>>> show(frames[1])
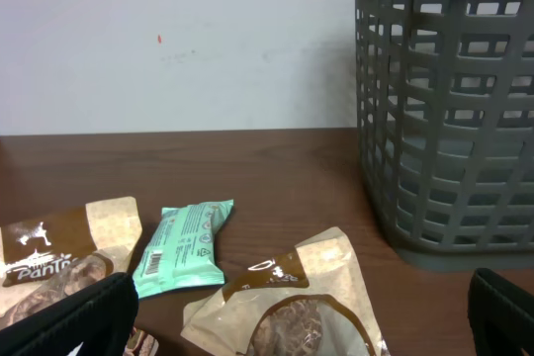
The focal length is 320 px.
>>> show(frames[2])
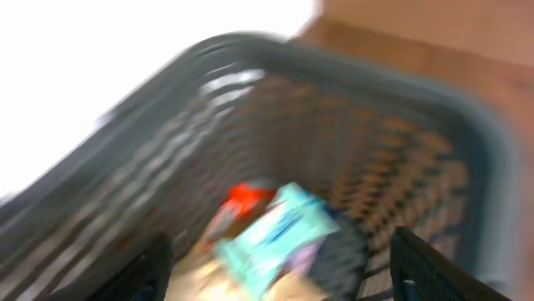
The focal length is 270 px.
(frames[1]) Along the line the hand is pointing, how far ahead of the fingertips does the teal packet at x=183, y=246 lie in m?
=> Roughly 0.173 meters.
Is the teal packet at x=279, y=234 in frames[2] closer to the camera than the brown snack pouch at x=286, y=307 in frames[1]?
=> Nope.
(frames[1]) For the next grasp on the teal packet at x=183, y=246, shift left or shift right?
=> Left.
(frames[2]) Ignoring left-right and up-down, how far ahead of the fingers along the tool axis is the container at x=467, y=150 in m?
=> Roughly 0.124 meters.
